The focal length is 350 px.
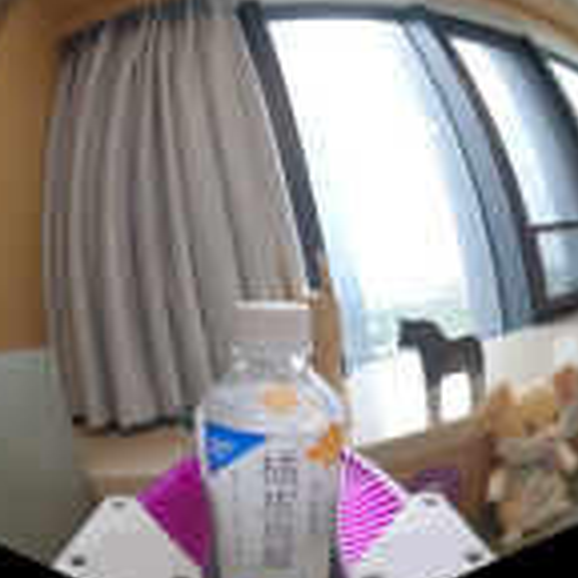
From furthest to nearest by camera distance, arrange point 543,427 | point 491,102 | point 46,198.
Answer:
point 491,102, point 46,198, point 543,427

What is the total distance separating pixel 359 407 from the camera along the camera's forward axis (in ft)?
2.000

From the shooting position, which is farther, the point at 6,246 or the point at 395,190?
the point at 395,190

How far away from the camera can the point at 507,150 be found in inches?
40.53

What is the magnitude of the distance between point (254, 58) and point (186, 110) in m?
0.427

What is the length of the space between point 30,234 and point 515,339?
140.2cm

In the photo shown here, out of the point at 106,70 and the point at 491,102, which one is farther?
the point at 491,102

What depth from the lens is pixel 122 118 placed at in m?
0.745

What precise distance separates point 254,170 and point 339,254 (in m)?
0.373

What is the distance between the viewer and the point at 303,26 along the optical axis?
1130 millimetres

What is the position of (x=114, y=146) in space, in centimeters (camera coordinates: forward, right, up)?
(70.9, -40.6, 34.5)

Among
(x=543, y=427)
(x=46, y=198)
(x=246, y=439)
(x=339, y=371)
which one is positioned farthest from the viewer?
(x=46, y=198)

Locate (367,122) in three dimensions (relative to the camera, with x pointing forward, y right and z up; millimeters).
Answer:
(1110, 279, 583)

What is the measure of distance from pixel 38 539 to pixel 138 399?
39.4cm

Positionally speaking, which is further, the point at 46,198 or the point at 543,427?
the point at 46,198

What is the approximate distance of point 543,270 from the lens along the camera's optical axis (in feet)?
3.293

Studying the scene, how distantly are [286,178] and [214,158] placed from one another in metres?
0.248

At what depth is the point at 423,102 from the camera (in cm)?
116.6

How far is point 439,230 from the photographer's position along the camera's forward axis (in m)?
1.110

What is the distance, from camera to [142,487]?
16.00 inches

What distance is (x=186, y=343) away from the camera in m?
0.674

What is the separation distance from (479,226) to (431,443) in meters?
0.981

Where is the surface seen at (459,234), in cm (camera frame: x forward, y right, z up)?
(112.3, 60.0, 19.6)
